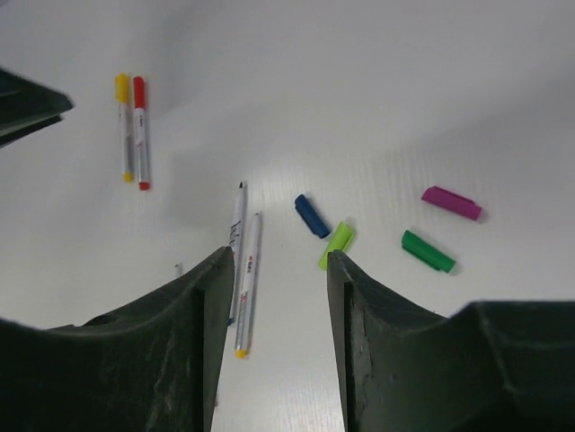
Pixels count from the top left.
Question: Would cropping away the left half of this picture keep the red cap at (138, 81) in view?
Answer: No

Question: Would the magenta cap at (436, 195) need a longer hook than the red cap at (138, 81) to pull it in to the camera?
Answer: No

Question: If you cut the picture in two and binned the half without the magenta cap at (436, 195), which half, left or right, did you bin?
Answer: Left

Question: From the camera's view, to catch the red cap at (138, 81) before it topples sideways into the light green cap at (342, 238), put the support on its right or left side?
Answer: Right

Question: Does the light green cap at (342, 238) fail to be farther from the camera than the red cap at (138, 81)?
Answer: Yes

